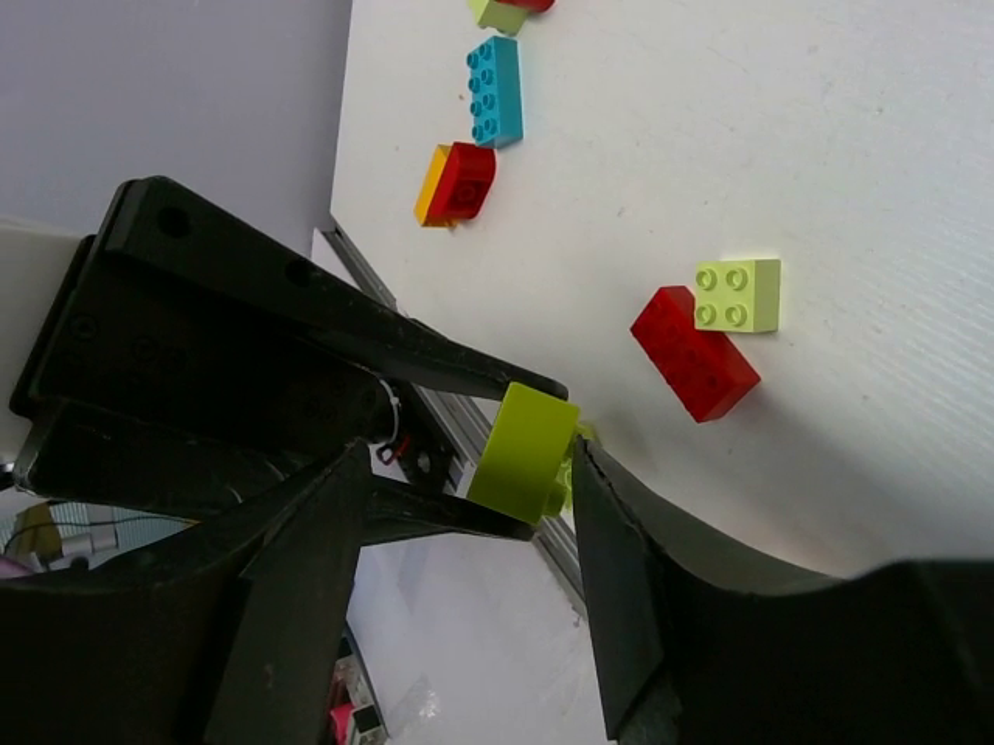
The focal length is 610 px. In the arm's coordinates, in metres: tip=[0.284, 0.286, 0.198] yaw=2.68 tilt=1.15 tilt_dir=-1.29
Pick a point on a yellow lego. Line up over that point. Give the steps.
Yellow lego: at (736, 298)
Where the gripper would land: (496, 445)
Gap right in the image: about -0.044 m (measured parallel to the ground, though from here the point appears right of the landing spot)
Gap up in the image: about 0.036 m
Image right, in the arm's axes = (cos(yaw), sin(yaw)) = (cos(2.68), sin(2.68)) = (-0.895, 0.445)
Image up, in the arm's axes = (-sin(yaw), cos(yaw)) = (-0.445, -0.895)
Move = gap right * image right + gap up * image up = -0.044 * (-0.895, 0.445) + 0.036 * (-0.445, -0.895) = (0.023, -0.052) m
Target = tip + move = (0.284, 0.286) + (0.023, -0.052) = (0.307, 0.234) m
Distance to move = sqrt(0.023^2 + (-0.052)^2) = 0.057 m
Already lined up (within 0.02 m)? 0.057 >= 0.02, so no
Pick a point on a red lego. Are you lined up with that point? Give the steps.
Red lego: at (702, 365)
Where the gripper would land: (496, 445)
Gap right in the image: about -0.060 m (measured parallel to the ground, though from here the point appears right of the landing spot)
Gap up in the image: about 0.005 m
Image right, in the arm's axes = (cos(yaw), sin(yaw)) = (cos(2.68), sin(2.68)) = (-0.895, 0.445)
Image up, in the arm's axes = (-sin(yaw), cos(yaw)) = (-0.445, -0.895)
Move = gap right * image right + gap up * image up = -0.060 * (-0.895, 0.445) + 0.005 * (-0.445, -0.895) = (0.051, -0.031) m
Target = tip + move = (0.284, 0.286) + (0.051, -0.031) = (0.335, 0.255) m
Distance to move = sqrt(0.051^2 + (-0.031)^2) = 0.060 m
Lined up (within 0.02 m)? 0.060 >= 0.02, so no
